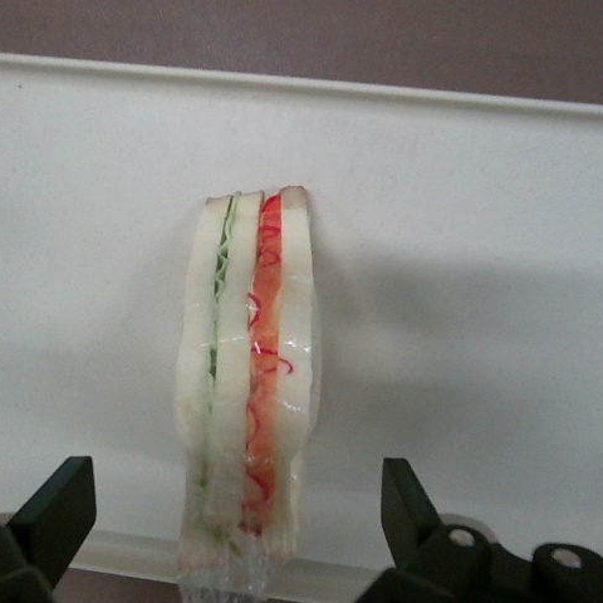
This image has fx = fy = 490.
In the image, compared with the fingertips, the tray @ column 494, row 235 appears higher.
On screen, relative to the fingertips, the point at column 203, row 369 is higher.
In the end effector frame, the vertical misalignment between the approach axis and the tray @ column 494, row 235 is 7.5 cm up.
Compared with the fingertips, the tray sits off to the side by 10.9 cm right.
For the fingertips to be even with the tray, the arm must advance 6.7 cm.
